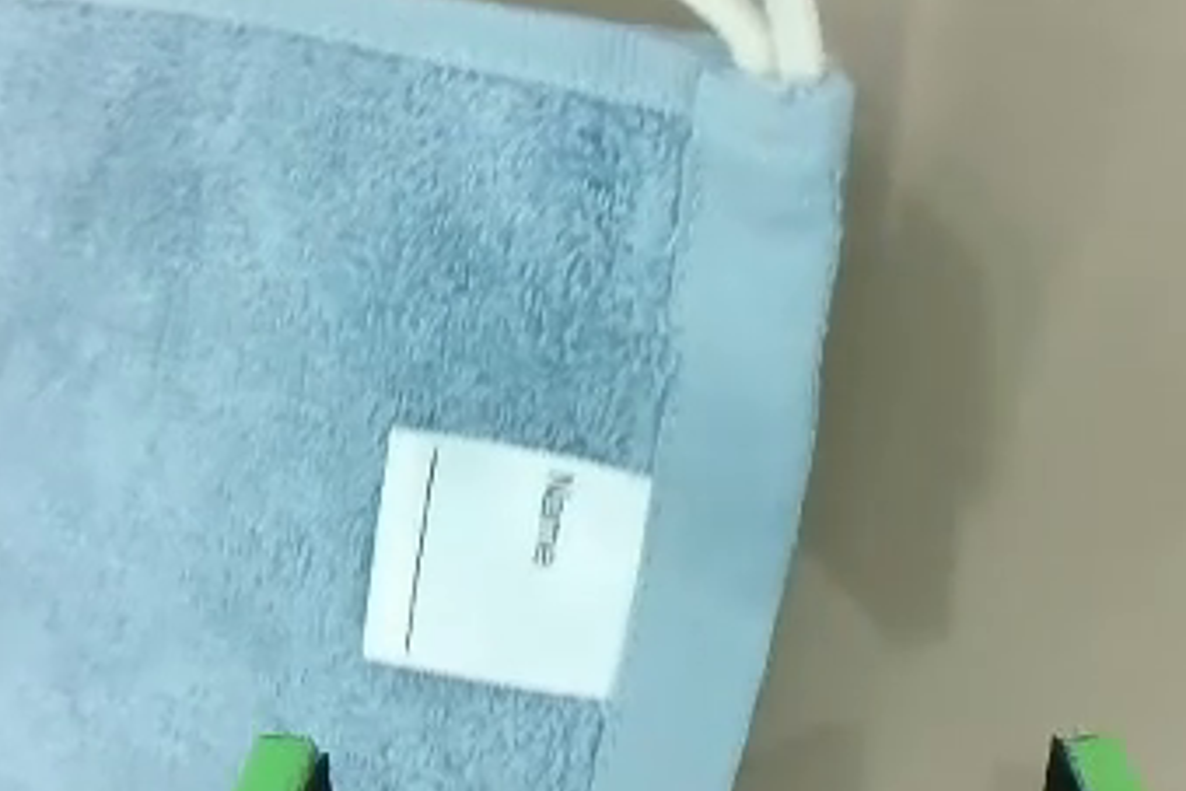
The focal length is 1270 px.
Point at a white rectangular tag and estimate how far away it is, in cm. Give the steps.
Pixel: (512, 565)
Edge pixels: (375, 543), (634, 586)
Apparent size = √((634 − 375)² + (586 − 543)²) = 263 px
Physical size ≈ 3.5 cm
Distance = focal length × physical size ÷ apparent size = 1270 × 3.5 ÷ 263 = 16.9 cm
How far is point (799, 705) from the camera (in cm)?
17.0
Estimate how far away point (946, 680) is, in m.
0.17
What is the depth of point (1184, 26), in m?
0.14
